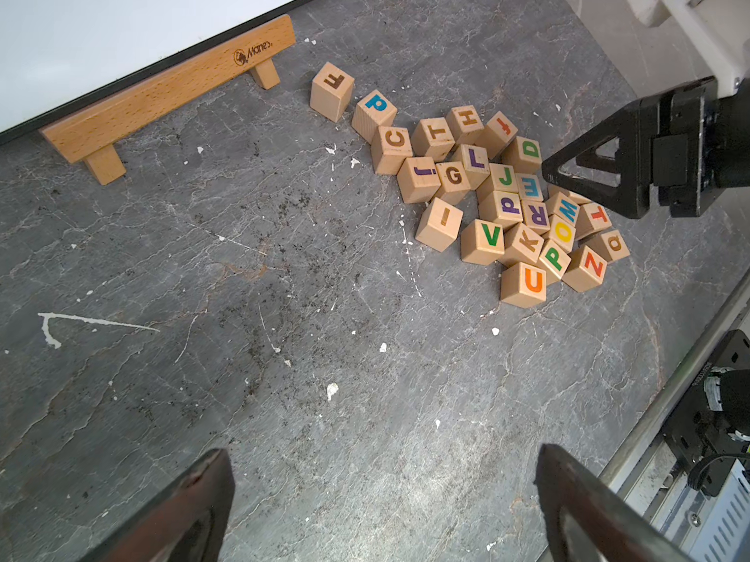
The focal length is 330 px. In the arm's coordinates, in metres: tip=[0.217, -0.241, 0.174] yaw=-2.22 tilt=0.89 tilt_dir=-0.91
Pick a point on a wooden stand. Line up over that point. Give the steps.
Wooden stand: at (84, 134)
Spot straight below the gripper: (317, 442)
Error right in the picture ≈ -0.159 m
Error up in the picture ≈ 0.167 m
Picture right, in the arm's axes = (cos(yaw), sin(yaw)) = (cos(-2.22), sin(-2.22)) = (-0.605, -0.797)
Picture up, in the arm's axes = (-sin(yaw), cos(yaw)) = (0.797, -0.605)
Move = error right * picture right + error up * picture up = -0.159 * (-0.605, -0.797) + 0.167 * (0.797, -0.605) = (0.229, 0.026) m
Goal = tip + move = (0.217, -0.241) + (0.229, 0.026) = (0.446, -0.215) m
Distance to move = sqrt(0.229^2 + 0.026^2) = 0.230 m
Lined up already (within 0.02 m)? 0.230 >= 0.02, so no
